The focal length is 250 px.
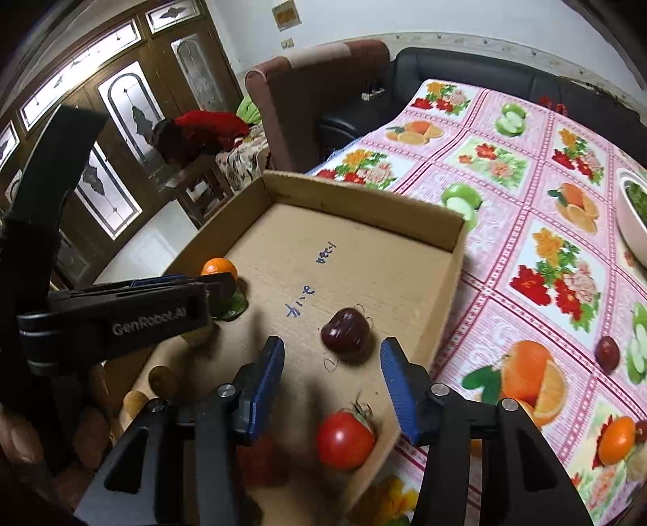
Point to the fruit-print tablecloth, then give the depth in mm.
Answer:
(525, 243), 172 mm

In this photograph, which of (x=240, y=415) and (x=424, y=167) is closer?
(x=240, y=415)

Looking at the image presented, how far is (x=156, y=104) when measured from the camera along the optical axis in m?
1.695

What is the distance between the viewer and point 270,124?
1068 mm

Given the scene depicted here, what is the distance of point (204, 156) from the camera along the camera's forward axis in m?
1.547

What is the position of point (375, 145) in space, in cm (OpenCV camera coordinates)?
(6.2, -18.3, 30.4)

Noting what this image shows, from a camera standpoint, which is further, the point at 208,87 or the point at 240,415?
the point at 208,87

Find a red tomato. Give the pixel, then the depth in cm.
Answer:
[345, 439], 10.0 cm

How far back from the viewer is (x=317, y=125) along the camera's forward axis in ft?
3.766

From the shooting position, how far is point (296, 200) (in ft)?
0.807

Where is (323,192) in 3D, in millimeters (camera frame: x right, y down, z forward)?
(-6, -78, 219)

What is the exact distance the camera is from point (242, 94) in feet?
7.863

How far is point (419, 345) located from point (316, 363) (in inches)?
2.63

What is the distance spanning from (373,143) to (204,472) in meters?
0.369

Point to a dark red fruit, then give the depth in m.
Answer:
[346, 333], 0.140 m

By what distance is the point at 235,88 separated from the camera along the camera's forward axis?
2300 millimetres

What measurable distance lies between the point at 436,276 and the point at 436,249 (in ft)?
0.088

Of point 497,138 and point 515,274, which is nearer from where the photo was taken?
point 515,274

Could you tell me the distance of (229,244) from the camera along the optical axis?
236mm

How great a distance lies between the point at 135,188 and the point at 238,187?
1492mm
